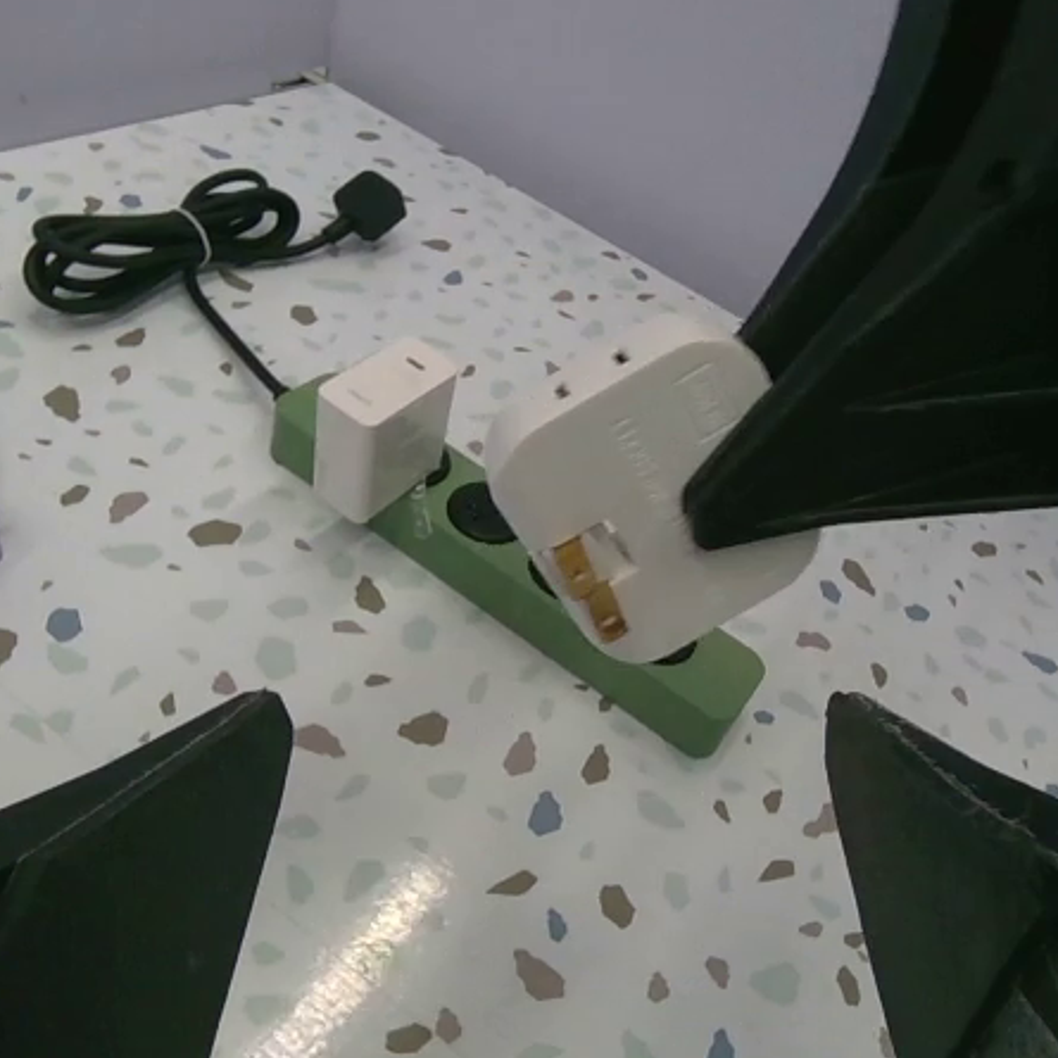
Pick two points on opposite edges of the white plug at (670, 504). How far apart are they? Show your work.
Actual size: about 6.2 cm
Opposite edges: (584, 358), (735, 614)
Size in pixels = sqrt((735 - 584)^2 + (614 - 358)^2) = 297 px
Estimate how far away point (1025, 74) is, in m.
0.14
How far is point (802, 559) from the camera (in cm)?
19.7
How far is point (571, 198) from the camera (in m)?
0.71
